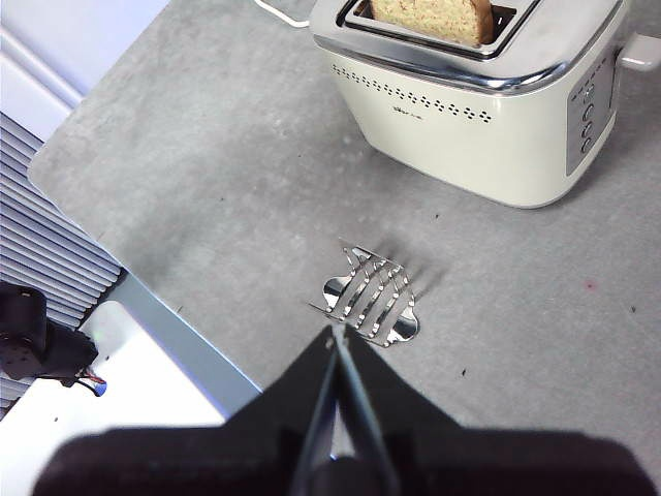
Where along the depth axis is the spot at (196, 133), counting from the camera? Answer: Approx. 0.710m.
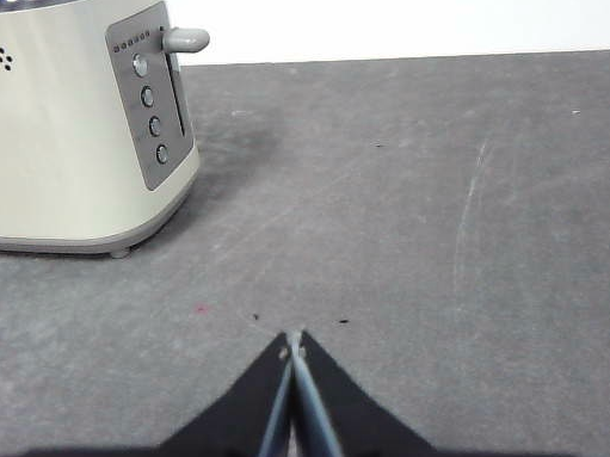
Where along the depth axis is the button at (141, 66), counting from the camera? Answer: Approx. 0.348m.
